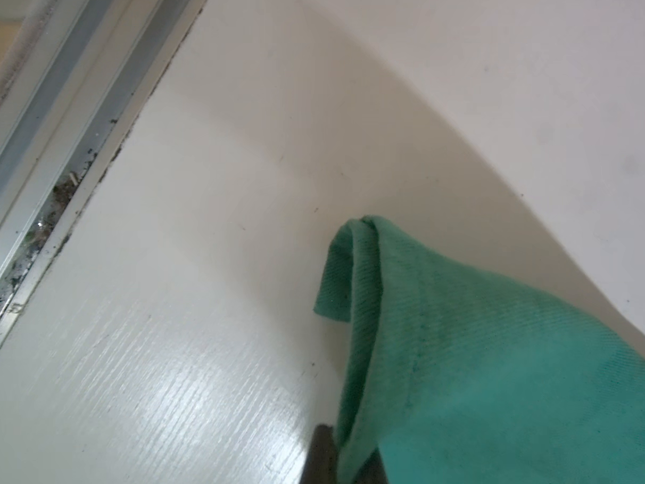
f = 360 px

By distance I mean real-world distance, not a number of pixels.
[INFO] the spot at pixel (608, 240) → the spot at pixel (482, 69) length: 4.1in
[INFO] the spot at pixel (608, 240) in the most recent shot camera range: 6.8in
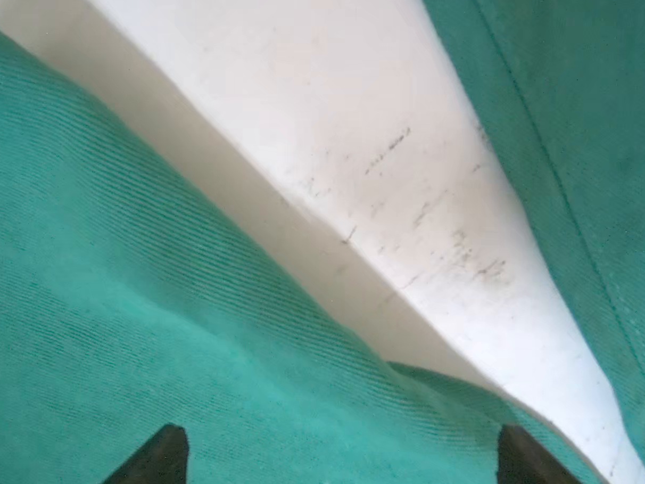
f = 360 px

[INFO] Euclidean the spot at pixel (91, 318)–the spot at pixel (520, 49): 6.7in
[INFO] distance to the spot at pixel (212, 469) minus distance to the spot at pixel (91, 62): 1.1in
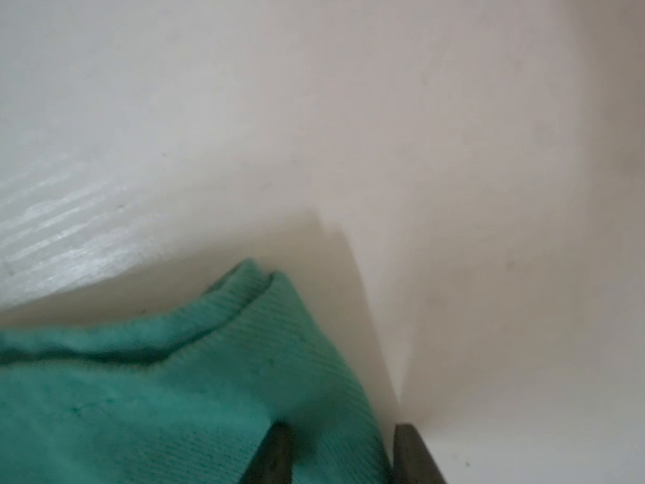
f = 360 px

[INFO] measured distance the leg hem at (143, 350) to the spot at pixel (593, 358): 4.7in
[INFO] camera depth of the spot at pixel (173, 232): 3.5in
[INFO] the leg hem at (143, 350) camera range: 3.4in
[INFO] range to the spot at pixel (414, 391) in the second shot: 4.6in
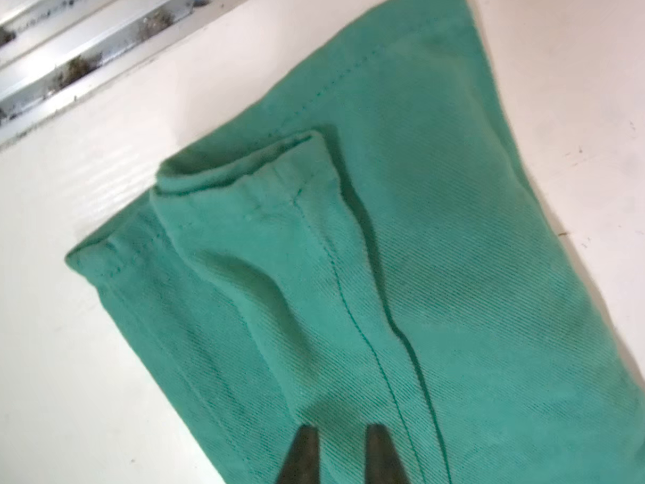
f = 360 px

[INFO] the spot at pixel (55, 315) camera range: 6.7in
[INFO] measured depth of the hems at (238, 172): 5.3in
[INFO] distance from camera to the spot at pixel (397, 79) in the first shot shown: 6.0in
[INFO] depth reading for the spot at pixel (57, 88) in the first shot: 6.9in
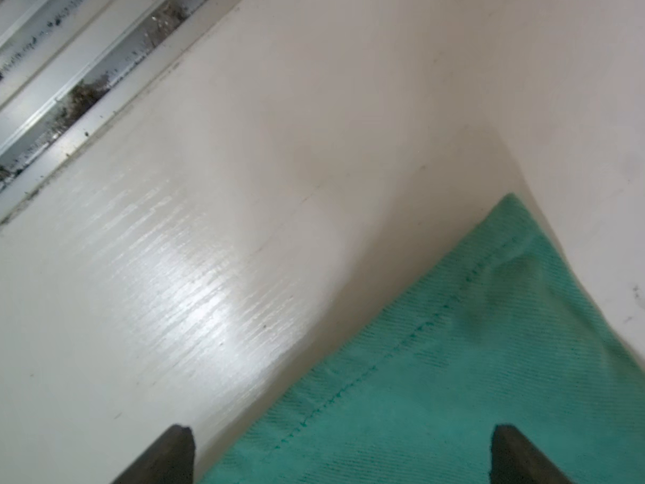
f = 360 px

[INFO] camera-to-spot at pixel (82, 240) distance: 4.9in
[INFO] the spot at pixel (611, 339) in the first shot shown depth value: 6.8in
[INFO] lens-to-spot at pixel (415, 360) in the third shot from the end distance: 3.8in
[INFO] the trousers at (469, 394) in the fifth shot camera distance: 5.3in
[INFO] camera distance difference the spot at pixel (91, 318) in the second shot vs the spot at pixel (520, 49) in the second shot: 1.2in
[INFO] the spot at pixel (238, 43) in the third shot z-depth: 3.2in
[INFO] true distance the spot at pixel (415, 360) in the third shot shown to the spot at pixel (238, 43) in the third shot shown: 3.4in
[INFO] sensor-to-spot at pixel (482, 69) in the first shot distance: 6.1in
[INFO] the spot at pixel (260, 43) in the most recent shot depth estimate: 4.4in
